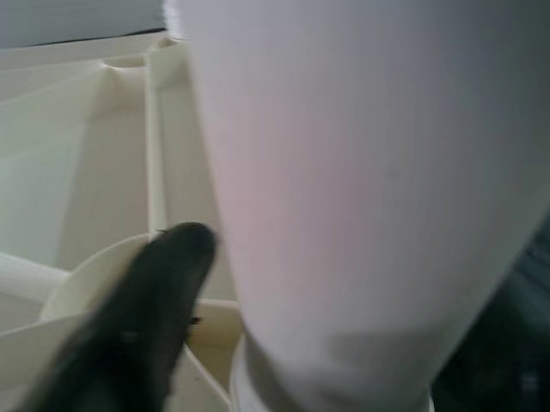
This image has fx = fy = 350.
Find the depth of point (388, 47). Depth: 5 centimeters.
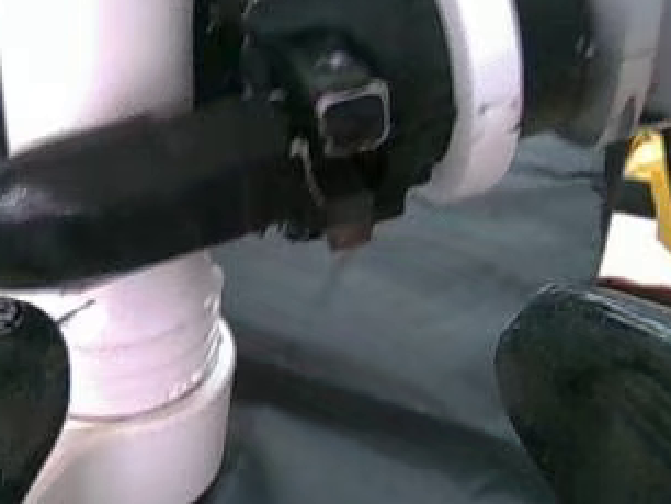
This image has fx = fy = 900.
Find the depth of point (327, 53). Depth: 16 centimeters.
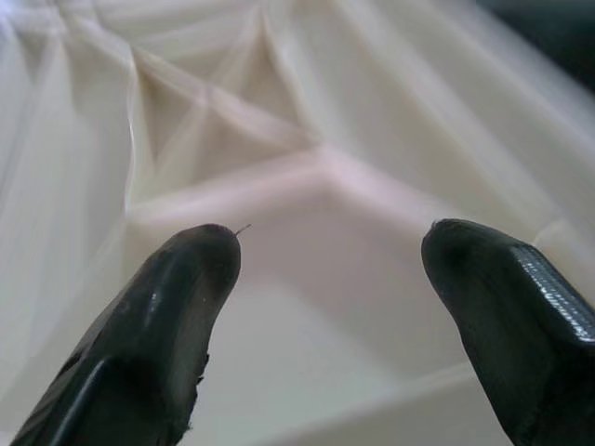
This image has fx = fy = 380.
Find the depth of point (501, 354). Depth: 7 centimeters.
